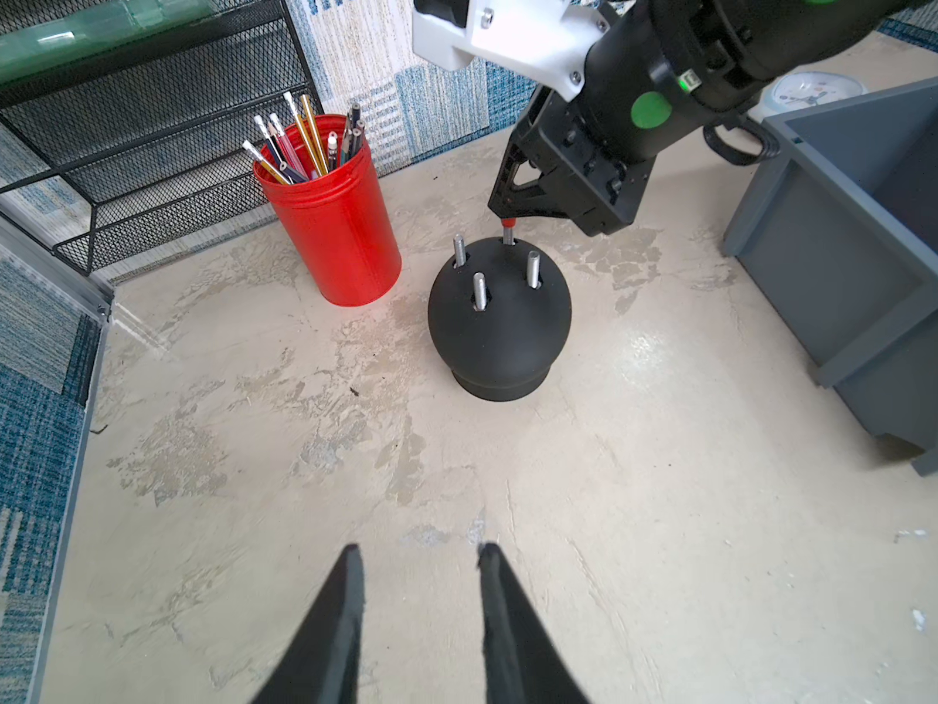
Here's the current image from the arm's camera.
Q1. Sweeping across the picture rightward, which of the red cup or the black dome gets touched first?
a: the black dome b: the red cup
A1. b

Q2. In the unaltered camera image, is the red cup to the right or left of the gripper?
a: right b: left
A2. b

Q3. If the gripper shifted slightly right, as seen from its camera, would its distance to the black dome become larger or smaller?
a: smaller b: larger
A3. a

